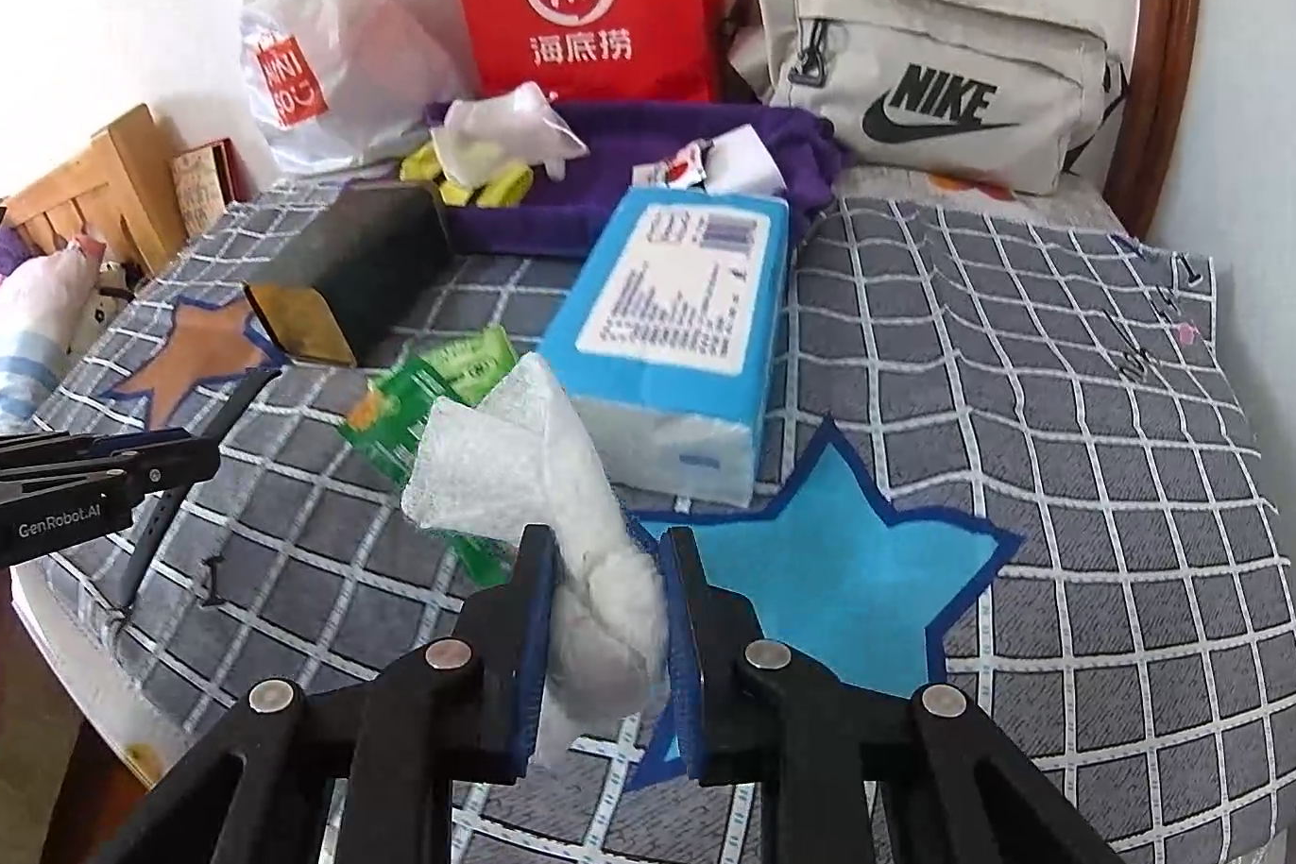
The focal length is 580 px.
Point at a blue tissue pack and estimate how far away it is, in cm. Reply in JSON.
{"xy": [661, 338], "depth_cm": 22.2}
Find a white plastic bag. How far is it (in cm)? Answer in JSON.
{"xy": [341, 70], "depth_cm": 43.4}
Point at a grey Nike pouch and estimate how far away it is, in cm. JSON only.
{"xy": [924, 82], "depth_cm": 37.0}
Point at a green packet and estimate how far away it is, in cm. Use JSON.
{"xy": [388, 423], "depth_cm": 25.3}
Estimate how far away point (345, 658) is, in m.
0.200
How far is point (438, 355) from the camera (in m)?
0.279
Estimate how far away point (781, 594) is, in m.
0.199
